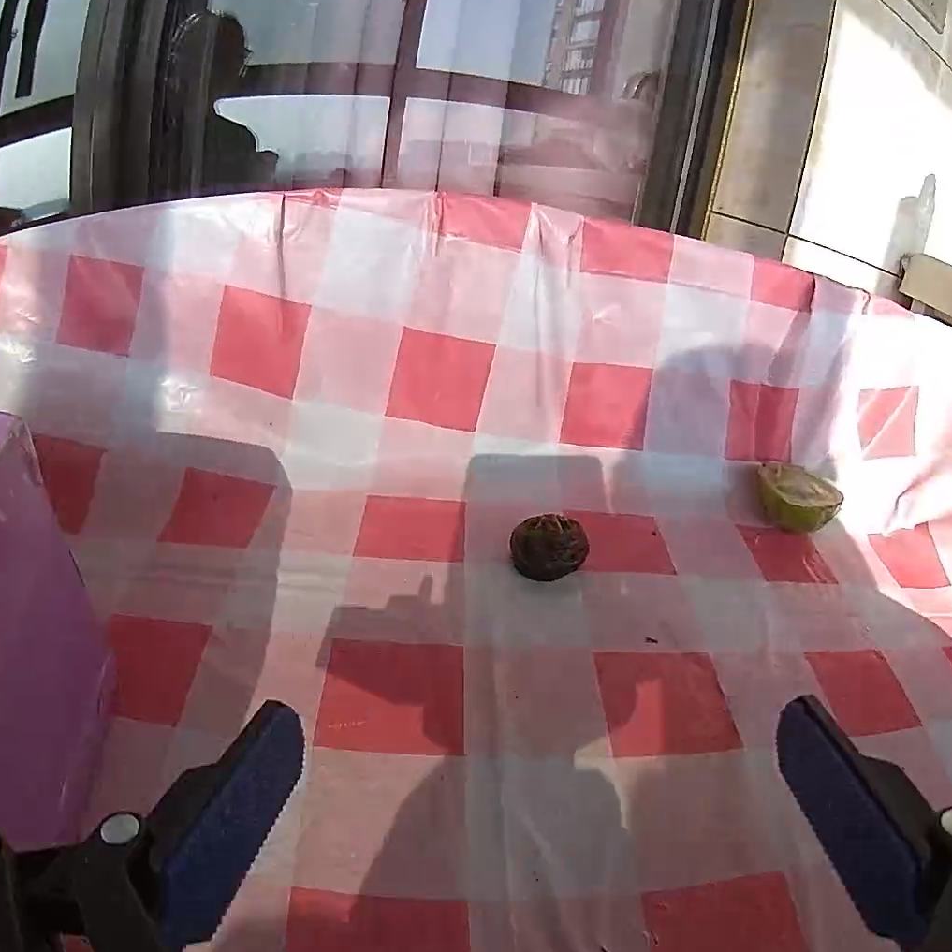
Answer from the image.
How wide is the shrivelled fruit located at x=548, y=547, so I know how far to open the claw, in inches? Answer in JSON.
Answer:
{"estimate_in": 1.5}
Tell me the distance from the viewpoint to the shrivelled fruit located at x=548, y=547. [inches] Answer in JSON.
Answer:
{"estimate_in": 11.2}
